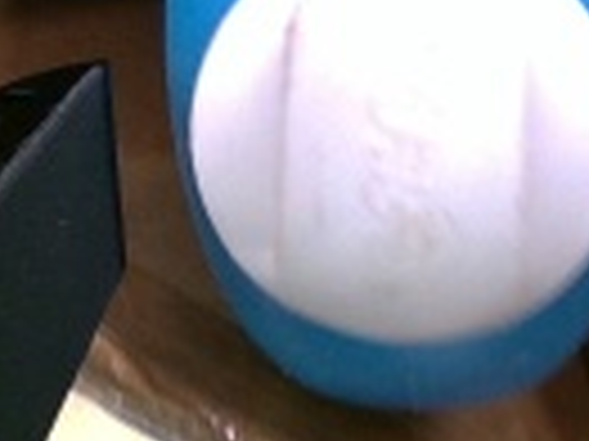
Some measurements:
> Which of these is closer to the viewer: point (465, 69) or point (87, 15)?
Point (465, 69)
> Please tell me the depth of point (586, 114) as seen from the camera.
Approximately 8.4 centimetres
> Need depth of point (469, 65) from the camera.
Approximately 8.3 centimetres
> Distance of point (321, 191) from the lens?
Approximately 8.9 centimetres
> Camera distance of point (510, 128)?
Approximately 8.4 centimetres
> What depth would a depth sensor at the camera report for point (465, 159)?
Approximately 8.6 centimetres
